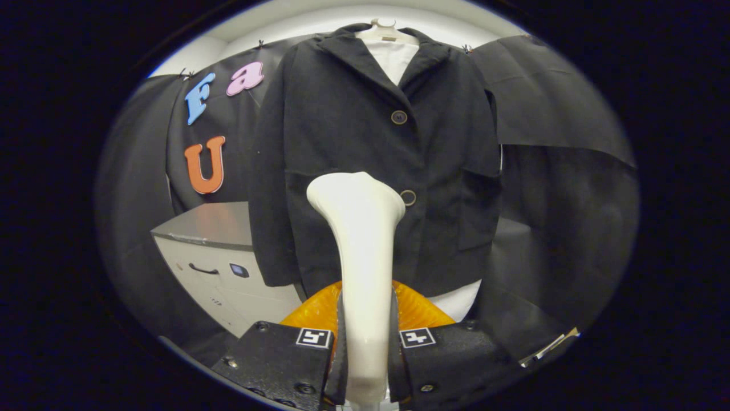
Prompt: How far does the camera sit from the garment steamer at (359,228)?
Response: Maybe 12.6 centimeters.

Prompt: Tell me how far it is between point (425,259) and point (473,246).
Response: 9.3 centimeters or so.

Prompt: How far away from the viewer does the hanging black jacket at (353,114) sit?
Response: Somewhere near 22.2 centimeters.

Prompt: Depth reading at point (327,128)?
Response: About 22.1 centimeters.

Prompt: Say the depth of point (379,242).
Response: Its depth is about 12.4 centimeters.

